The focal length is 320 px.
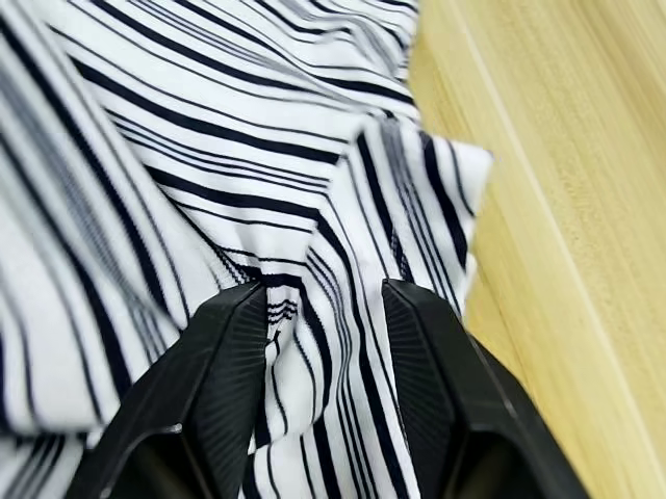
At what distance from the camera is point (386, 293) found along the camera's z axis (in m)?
0.089

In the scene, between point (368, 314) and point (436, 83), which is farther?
point (436, 83)

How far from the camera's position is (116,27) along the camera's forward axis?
0.345 feet

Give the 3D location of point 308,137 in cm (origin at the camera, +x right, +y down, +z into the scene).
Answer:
(-0.8, -4.7, 11.5)

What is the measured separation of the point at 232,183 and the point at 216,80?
0.043 m

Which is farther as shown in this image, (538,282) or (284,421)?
(538,282)

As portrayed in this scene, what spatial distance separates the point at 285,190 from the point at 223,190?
20 mm

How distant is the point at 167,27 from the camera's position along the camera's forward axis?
0.367ft

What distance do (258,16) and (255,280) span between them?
0.108 m

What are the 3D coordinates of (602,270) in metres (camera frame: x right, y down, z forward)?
(0.125, 0.002, 0.146)

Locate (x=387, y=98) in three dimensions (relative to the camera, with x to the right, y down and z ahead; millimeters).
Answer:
(23, -70, 131)

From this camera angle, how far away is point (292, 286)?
9.9 centimetres

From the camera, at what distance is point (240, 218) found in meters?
0.100

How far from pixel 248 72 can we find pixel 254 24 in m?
0.023

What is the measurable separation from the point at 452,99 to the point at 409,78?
0.075 feet

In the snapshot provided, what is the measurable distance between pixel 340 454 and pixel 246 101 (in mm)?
125

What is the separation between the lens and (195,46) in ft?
0.373

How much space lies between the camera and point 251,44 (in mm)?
121

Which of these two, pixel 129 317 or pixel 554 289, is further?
pixel 554 289

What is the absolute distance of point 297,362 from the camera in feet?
0.338

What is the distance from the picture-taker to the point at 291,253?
0.102 metres
